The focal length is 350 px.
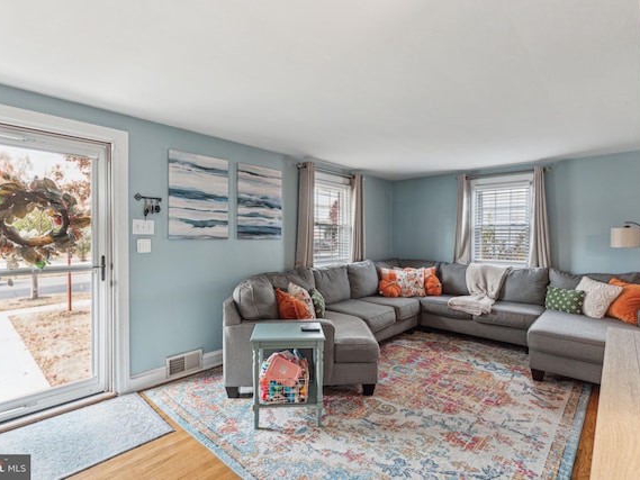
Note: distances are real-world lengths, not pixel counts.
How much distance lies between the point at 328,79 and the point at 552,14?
114cm

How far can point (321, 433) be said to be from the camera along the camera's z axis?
2272 millimetres

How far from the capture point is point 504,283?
172 inches

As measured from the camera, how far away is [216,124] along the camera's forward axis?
300 centimetres

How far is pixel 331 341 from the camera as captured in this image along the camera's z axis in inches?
108

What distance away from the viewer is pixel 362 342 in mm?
2783

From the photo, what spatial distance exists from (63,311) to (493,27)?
3364 millimetres

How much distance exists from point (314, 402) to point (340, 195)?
10.5 feet

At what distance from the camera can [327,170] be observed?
4660 mm

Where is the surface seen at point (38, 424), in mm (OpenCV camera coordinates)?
(-1915, 1256, 2315)

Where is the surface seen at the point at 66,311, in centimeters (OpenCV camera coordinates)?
(-199, 56, 267)

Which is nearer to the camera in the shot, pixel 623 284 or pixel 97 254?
pixel 97 254

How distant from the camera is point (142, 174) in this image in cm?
288

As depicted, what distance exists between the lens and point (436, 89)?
230 cm

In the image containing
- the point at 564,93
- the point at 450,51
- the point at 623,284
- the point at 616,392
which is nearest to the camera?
the point at 616,392

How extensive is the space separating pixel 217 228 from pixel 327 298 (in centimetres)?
152

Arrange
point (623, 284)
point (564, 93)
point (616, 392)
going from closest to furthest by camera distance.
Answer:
point (616, 392) < point (564, 93) < point (623, 284)

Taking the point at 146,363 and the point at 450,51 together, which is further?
the point at 146,363

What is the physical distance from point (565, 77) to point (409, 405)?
7.99 feet

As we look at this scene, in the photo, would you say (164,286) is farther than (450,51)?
Yes

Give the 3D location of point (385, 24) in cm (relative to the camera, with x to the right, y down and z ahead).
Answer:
(30, -99, 159)

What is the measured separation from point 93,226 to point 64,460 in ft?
5.29

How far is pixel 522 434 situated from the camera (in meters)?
2.30
